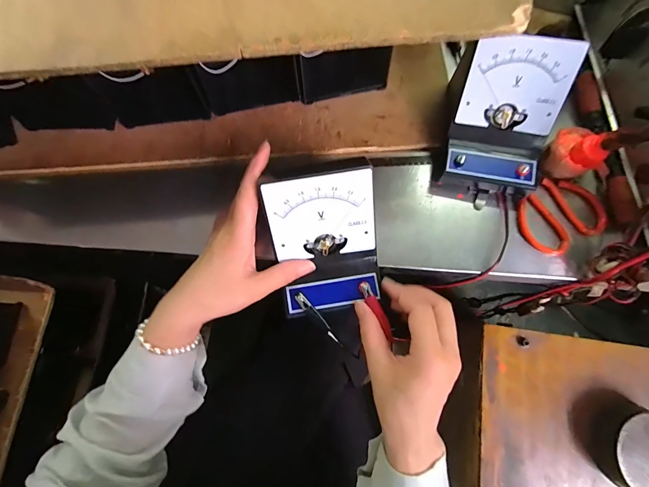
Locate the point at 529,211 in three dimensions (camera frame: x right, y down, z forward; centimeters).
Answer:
(21.8, -3.4, 34.5)

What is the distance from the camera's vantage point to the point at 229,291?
0.284m

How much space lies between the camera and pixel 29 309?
383 mm

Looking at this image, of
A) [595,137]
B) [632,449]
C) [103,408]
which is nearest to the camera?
[103,408]

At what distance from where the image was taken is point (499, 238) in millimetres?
336

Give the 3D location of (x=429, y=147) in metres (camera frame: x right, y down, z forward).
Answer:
(0.119, -0.109, 0.366)

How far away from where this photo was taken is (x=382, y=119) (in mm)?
372

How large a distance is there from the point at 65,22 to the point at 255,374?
428 millimetres

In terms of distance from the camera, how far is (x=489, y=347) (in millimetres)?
423

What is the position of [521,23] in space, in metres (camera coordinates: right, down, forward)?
(0.139, -0.156, 0.230)

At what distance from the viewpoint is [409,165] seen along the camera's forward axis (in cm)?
36.5

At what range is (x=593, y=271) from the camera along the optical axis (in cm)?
32.3

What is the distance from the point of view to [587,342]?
0.419 m

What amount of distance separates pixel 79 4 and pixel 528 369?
1.920ft

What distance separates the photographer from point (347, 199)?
0.910 ft

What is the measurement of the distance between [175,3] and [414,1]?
175 millimetres

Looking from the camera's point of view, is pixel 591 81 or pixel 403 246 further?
pixel 591 81

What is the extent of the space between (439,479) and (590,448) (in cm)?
27.0

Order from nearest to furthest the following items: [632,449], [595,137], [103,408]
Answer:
[103,408] < [595,137] < [632,449]

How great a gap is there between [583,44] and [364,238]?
0.843 ft

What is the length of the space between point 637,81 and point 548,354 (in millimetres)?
322

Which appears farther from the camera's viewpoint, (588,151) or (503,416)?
(503,416)
